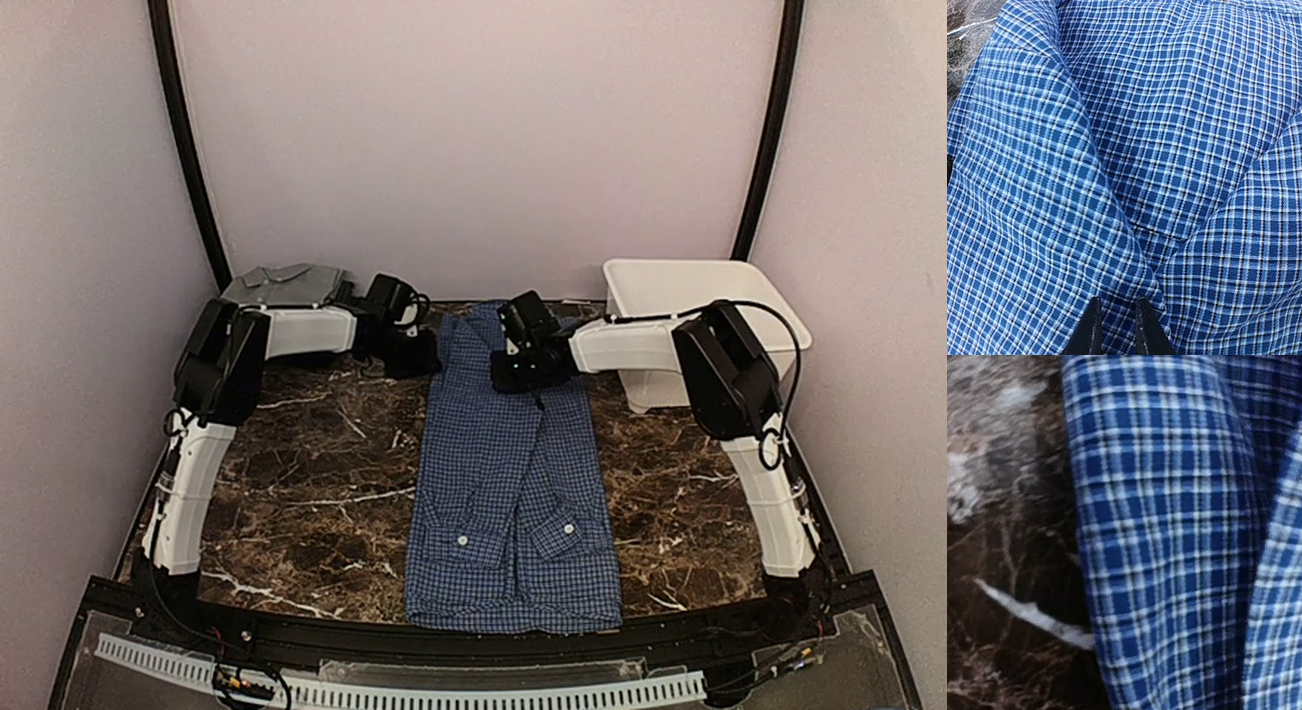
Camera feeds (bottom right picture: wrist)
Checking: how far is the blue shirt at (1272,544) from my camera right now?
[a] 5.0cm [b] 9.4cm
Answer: [b] 9.4cm
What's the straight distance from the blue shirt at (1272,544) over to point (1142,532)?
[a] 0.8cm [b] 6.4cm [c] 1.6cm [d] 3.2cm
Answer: [d] 3.2cm
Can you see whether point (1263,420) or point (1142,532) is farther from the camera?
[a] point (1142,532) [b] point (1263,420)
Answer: [b] point (1263,420)
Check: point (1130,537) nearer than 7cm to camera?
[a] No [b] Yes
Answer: [a] No
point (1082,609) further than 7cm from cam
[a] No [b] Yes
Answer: [b] Yes
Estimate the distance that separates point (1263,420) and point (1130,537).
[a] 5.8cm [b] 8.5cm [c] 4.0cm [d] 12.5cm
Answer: [a] 5.8cm
